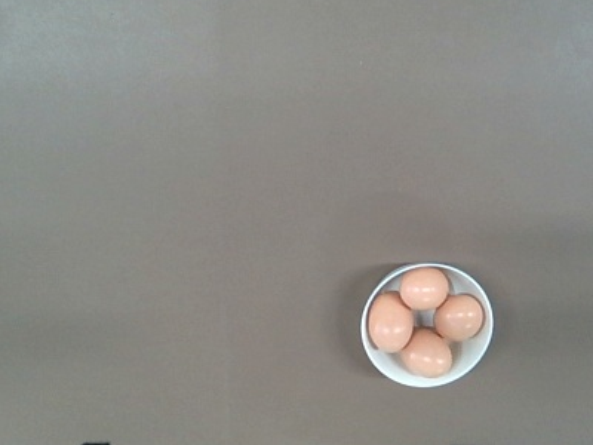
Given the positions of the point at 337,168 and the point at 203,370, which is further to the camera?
the point at 203,370

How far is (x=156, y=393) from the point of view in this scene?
579 millimetres

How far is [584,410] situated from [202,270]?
0.411 metres

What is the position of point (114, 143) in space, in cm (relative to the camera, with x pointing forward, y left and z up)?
(53.3, 16.4, 7.2)

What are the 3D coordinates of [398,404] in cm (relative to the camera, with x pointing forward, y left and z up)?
(57.0, -10.3, -18.5)

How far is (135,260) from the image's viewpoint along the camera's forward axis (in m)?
0.553

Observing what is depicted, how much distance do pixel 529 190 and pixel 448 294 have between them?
0.404 feet

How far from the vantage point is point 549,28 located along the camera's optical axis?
497 mm

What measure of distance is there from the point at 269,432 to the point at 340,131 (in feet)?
1.022

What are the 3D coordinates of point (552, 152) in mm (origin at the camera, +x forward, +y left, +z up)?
(517, -234, 64)

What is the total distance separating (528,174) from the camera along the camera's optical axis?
521 millimetres

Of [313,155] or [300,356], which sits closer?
[313,155]

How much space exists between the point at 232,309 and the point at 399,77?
26.7 centimetres

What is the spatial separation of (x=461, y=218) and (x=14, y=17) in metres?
0.437

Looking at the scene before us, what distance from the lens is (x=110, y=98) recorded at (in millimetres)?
526

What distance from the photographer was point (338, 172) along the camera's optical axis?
529mm

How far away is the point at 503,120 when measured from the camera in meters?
0.514

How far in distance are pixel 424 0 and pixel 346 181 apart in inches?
6.70

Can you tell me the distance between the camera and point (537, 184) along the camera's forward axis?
0.523 metres

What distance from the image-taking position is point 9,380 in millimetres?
583

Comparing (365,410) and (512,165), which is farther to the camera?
(365,410)
